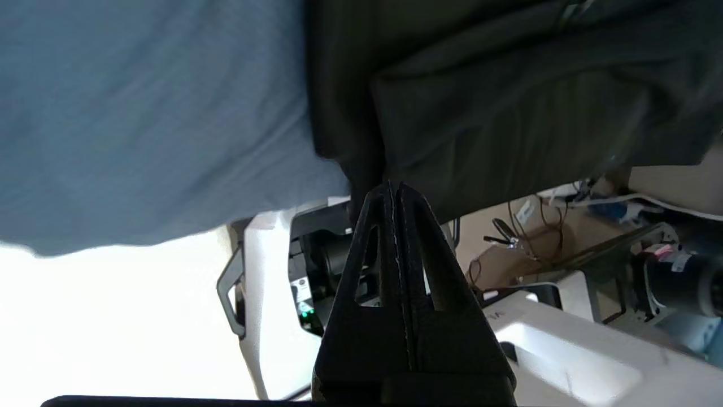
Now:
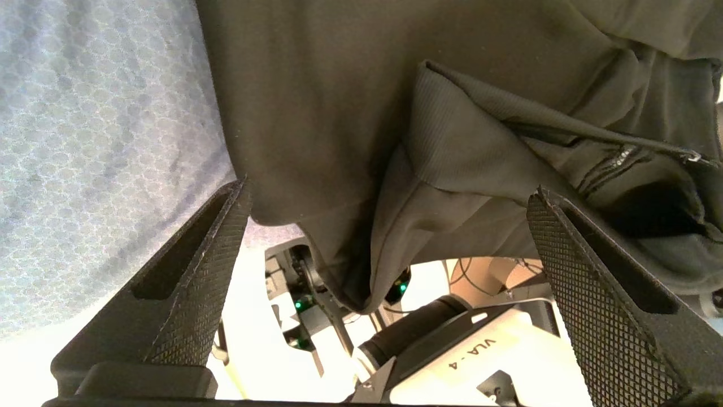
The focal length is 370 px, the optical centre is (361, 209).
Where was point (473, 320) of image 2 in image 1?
[485, 297]
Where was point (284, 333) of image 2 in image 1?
[299, 317]
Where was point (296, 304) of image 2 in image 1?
[312, 290]
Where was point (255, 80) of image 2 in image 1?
[337, 38]
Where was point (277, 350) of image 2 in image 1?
[291, 332]
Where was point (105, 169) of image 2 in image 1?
[213, 98]
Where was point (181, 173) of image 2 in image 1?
[265, 111]
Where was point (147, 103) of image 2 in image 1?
[252, 49]
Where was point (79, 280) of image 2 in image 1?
[174, 191]
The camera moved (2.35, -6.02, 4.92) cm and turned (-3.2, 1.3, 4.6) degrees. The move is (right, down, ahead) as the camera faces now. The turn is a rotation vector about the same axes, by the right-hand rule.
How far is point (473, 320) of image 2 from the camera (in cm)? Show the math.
Match in image 1: (485, 297)
Lens distortion: small
Corrected for the turn = (485, 297) rotated by (3.2, -1.3, -4.6) degrees = (480, 265)
Parallax in y = 265 - 320 = -55 px
Pixels from centre = 265 - 209 = 56 px
Depth = (focal length * move down - pixels from centre * move ahead) / parallax = (370 * (-6.02) - 56 * 4.92) / (-55) = (-2227.4 - 275.52) / (-55) = -2502.92 / (-55) = 45.5 cm
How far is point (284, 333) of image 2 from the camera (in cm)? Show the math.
Match in image 1: (299, 317)
Lens distortion: small
Corrected for the turn = (299, 317) rotated by (3.2, -1.3, -4.6) degrees = (299, 300)
Parallax in y = 300 - 333 = -33 px
Pixels from centre = 300 - 209 = 91 px
Depth = (focal length * move down - pixels from centre * move ahead) / parallax = (370 * (-6.02) - 91 * 4.92) / (-33) = (-2227.4 - 447.72) / (-33) = -2675.12 / (-33) = 81.1 cm
